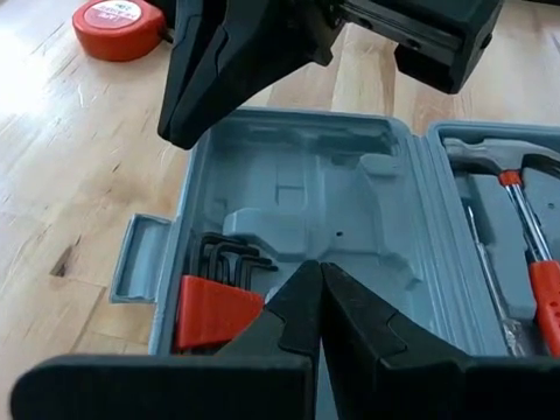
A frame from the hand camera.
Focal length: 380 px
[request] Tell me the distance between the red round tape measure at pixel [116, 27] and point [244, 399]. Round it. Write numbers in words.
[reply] thirty-one centimetres
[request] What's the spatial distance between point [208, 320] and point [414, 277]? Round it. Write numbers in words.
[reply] ten centimetres
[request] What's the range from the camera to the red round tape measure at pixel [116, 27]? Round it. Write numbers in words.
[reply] twenty-eight centimetres
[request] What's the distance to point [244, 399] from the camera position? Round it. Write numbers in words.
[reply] four centimetres
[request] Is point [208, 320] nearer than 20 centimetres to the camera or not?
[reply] yes
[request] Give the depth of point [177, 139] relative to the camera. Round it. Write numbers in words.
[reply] seventeen centimetres
